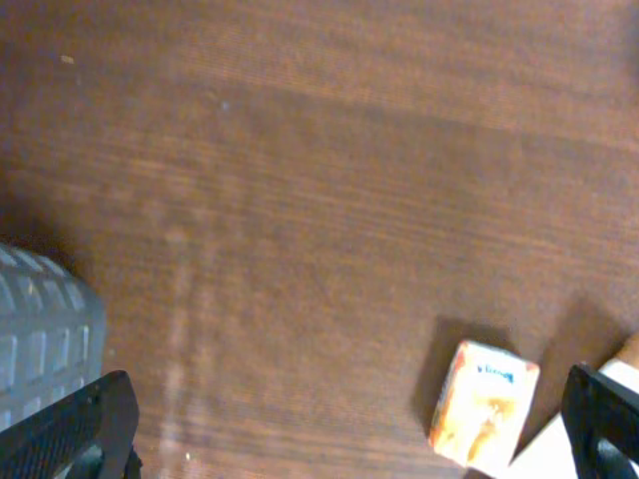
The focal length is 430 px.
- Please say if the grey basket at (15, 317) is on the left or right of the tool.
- Left.
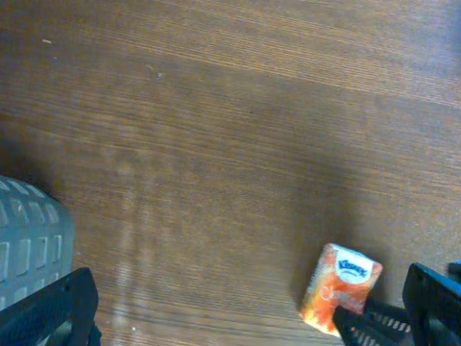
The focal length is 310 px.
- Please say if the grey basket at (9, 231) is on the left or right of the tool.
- Left.
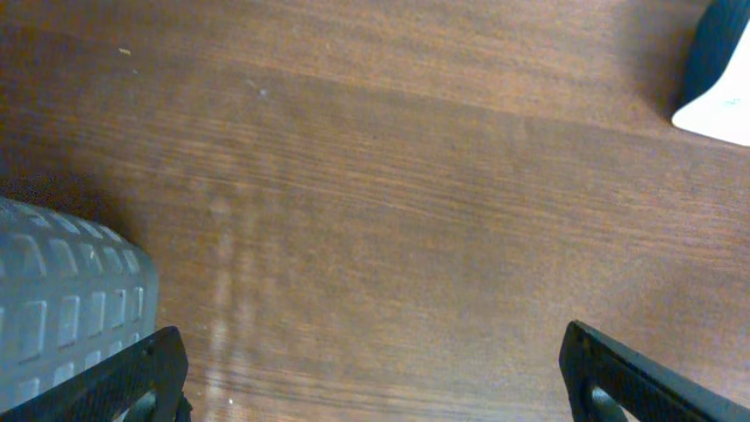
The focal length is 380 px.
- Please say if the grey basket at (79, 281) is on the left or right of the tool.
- Left.
